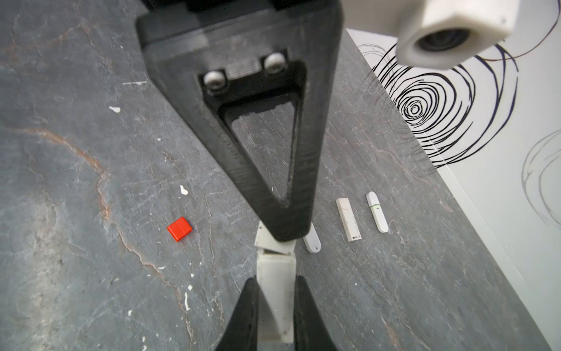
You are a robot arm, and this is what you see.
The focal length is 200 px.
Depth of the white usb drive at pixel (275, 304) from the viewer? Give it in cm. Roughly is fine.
8
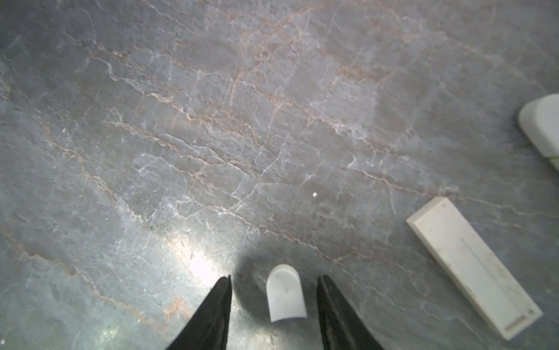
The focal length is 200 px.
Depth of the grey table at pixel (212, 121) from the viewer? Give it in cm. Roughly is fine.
11
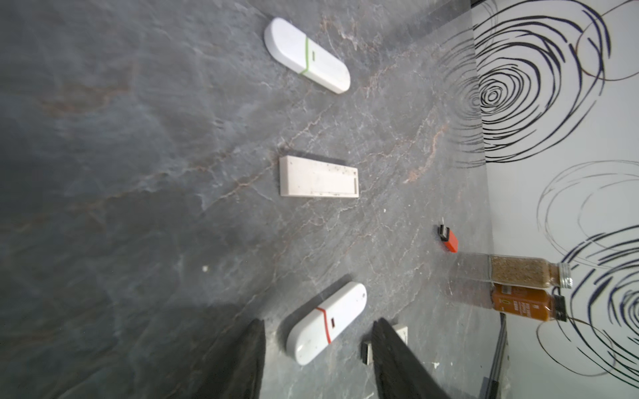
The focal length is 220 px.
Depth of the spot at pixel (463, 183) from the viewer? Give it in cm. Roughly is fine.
36
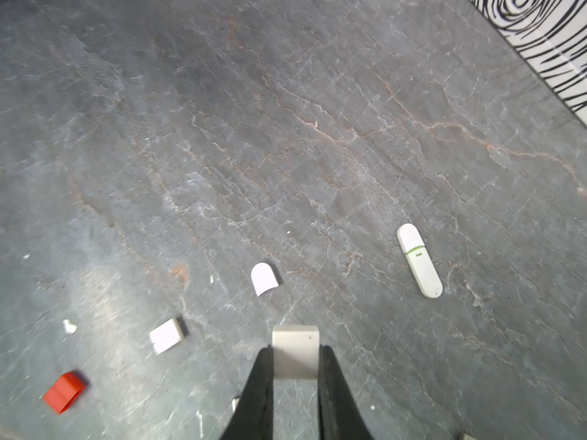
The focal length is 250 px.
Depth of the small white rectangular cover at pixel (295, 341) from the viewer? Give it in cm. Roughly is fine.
9
